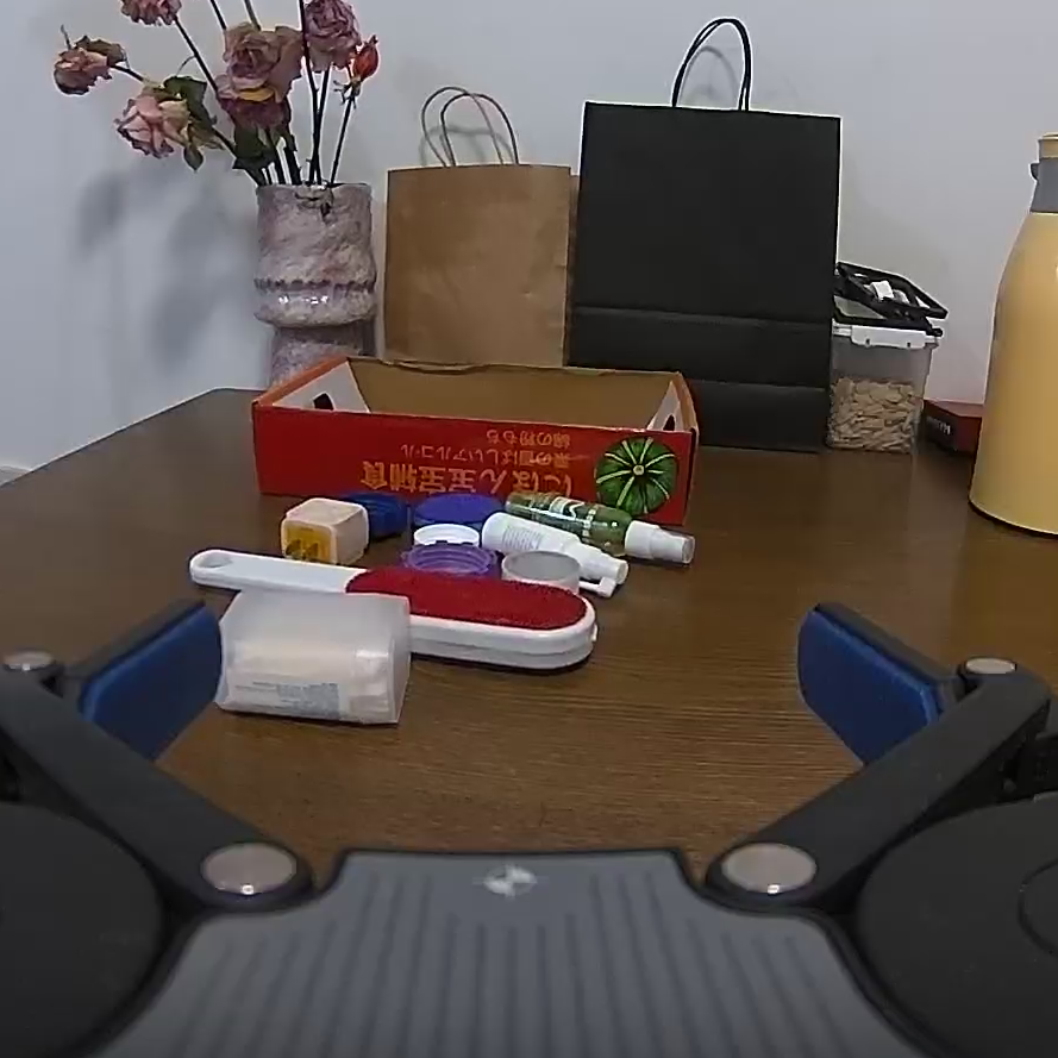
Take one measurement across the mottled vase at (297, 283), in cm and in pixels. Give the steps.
Real size ≈ 13.0 cm
Opposite edges: (255, 283), (376, 283)
Size in the image = 376 − 255 = 121 px
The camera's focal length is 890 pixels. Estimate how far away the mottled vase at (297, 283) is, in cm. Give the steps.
Depth = focal length × real size ÷ size in the image = 890 × 13.0 ÷ 121 = 95.6 cm
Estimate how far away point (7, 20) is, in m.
1.028
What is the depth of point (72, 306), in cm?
109.7
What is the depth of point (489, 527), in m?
0.556
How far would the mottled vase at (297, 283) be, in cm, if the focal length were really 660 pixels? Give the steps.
Depth = focal length × real size ÷ size in the image = 660 × 13.0 ÷ 121 = 70.9 cm
